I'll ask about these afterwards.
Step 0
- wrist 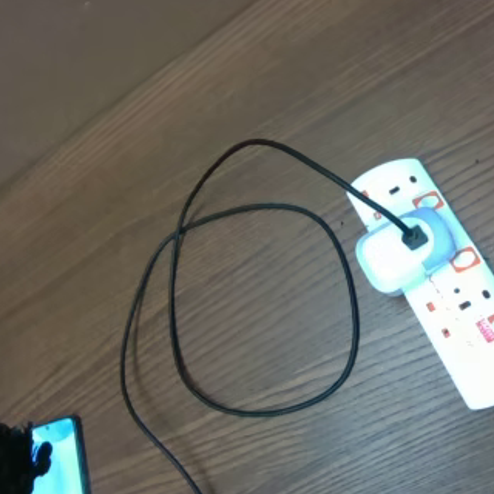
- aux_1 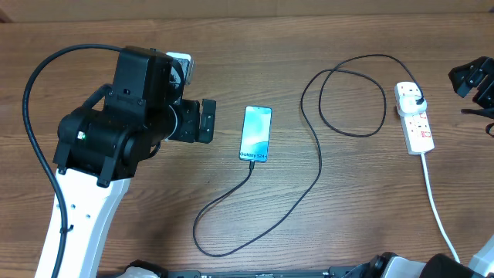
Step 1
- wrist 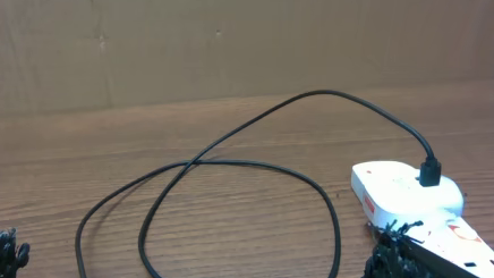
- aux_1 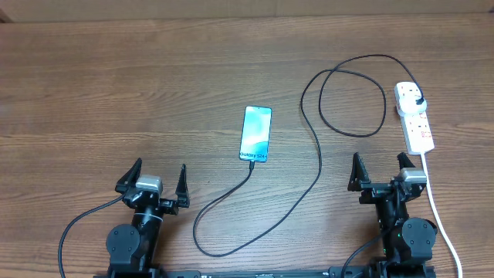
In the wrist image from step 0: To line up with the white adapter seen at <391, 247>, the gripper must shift right.
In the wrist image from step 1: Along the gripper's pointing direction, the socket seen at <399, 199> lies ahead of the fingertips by one hundred sixty-eight millimetres.
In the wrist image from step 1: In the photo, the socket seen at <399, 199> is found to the right of the gripper.
